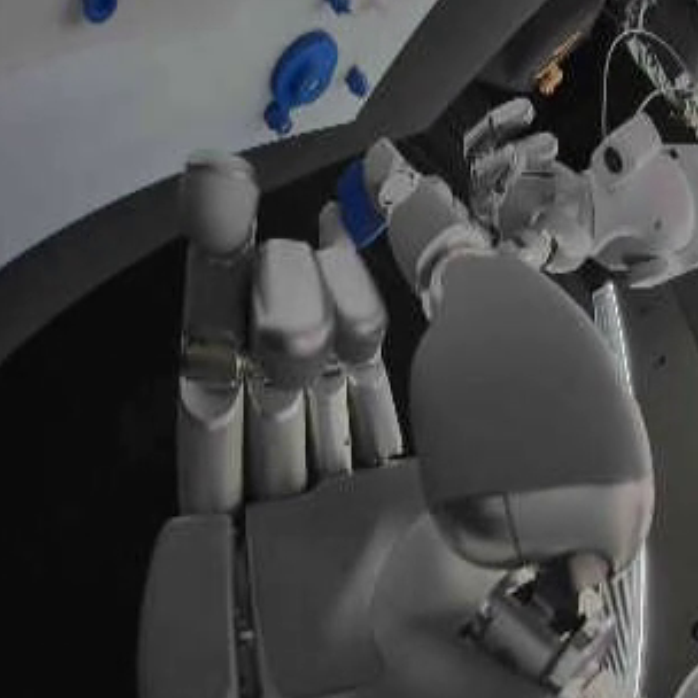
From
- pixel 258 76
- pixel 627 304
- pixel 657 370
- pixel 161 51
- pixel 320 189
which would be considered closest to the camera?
pixel 161 51

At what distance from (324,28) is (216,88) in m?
0.09

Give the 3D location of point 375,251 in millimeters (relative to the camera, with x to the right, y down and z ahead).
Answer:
(66, -200, 767)

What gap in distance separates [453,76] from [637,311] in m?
2.06

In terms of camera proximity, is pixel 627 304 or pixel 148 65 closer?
pixel 148 65

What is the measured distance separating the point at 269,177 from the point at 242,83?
16.7 cm

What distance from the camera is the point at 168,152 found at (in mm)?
181

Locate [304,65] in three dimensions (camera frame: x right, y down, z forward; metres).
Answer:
(-0.039, -0.163, 0.185)

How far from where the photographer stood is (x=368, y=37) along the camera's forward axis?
21.9 cm

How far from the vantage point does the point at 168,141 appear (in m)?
0.17

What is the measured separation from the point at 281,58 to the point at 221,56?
5.1 cm

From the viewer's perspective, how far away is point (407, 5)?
204 millimetres

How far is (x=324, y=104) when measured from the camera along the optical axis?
0.28 meters

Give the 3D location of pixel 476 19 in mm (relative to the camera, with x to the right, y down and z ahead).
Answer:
(170, -373, 303)

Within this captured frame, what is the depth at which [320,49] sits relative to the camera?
181 millimetres

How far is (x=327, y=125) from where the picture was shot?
315 millimetres

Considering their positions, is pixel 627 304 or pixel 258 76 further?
pixel 627 304

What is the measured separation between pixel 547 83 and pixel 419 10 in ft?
5.86

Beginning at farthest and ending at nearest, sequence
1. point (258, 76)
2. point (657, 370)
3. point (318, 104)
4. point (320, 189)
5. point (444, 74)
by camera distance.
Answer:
point (657, 370) → point (320, 189) → point (444, 74) → point (318, 104) → point (258, 76)

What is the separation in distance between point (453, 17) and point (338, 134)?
0.20 meters

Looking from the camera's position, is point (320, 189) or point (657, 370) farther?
point (657, 370)

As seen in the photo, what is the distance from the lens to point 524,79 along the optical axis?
96.7 centimetres

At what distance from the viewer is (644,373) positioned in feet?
4.14
